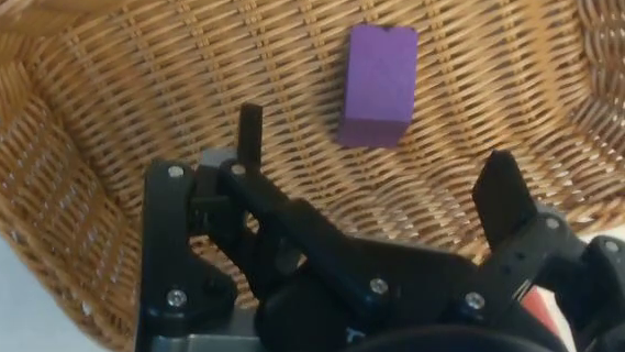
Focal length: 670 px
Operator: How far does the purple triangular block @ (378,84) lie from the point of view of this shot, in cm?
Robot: 29.2
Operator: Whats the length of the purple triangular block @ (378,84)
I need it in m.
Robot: 0.056
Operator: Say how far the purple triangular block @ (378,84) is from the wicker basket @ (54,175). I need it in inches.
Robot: 6.2
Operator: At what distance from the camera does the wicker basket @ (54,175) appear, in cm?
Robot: 31.9
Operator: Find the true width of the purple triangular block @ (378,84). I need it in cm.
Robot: 3.1
